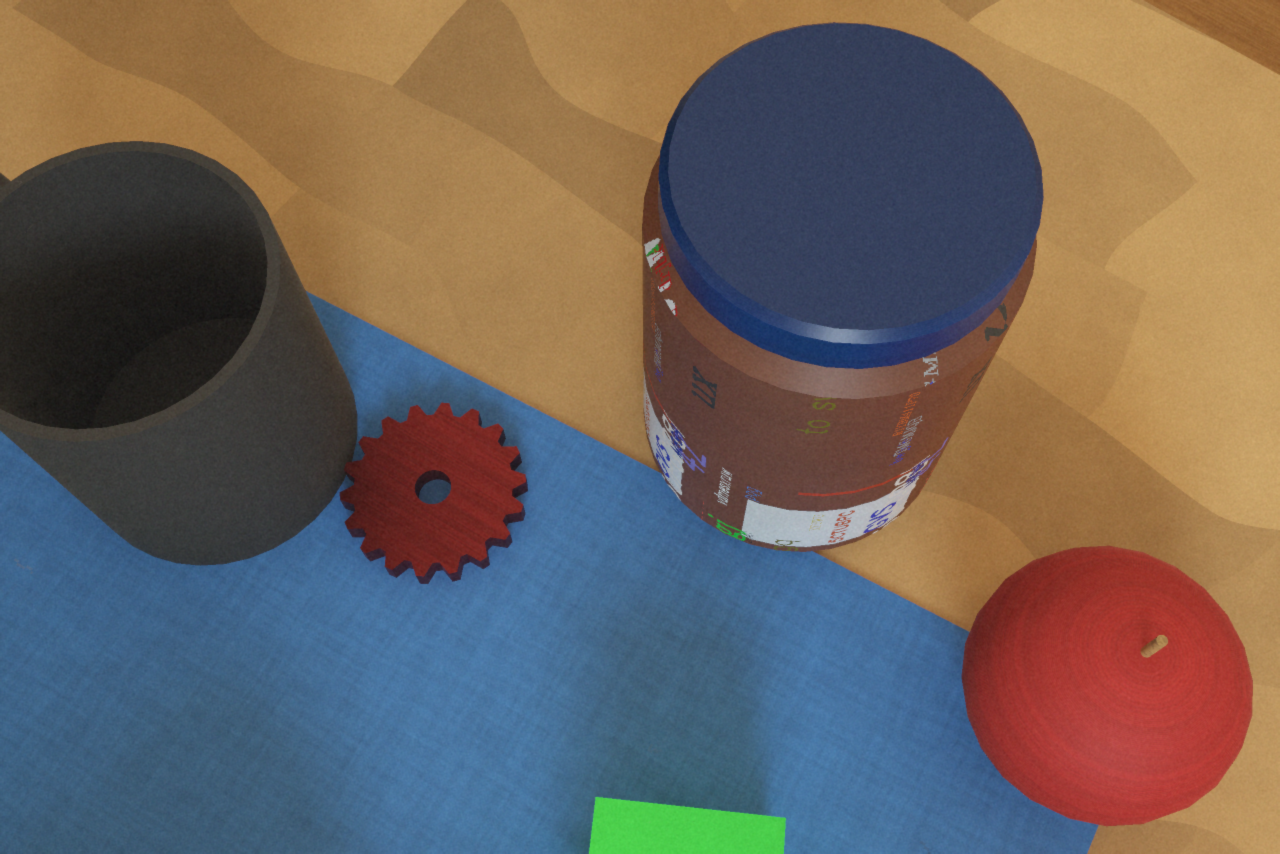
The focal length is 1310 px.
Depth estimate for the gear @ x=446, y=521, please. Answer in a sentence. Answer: The distance from the camera to the gear @ x=446, y=521 is 36.6 centimeters.
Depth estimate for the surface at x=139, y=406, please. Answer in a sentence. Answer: The distance from the camera to the surface at x=139, y=406 is 38.5 centimeters.
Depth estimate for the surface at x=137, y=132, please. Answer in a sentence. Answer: The distance from the camera to the surface at x=137, y=132 is 43.1 centimeters.
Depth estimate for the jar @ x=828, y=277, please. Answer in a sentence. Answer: The distance from the camera to the jar @ x=828, y=277 is 26.0 centimeters.
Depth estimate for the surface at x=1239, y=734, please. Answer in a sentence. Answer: The distance from the camera to the surface at x=1239, y=734 is 30.0 centimeters.
